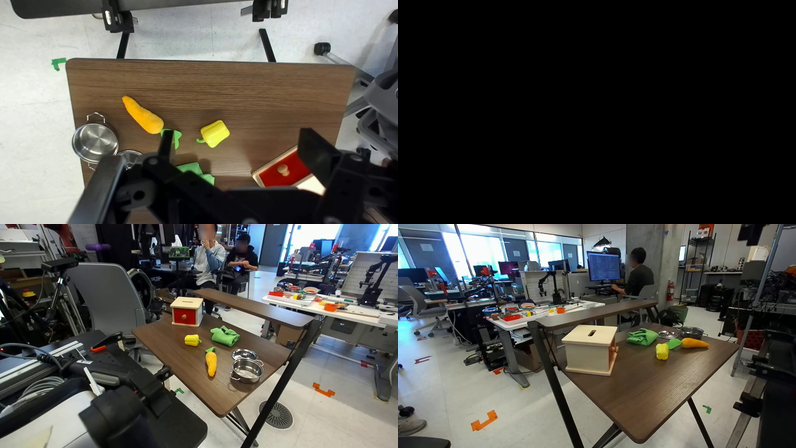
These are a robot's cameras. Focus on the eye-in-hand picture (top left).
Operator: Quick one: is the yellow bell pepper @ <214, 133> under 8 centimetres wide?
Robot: Yes.
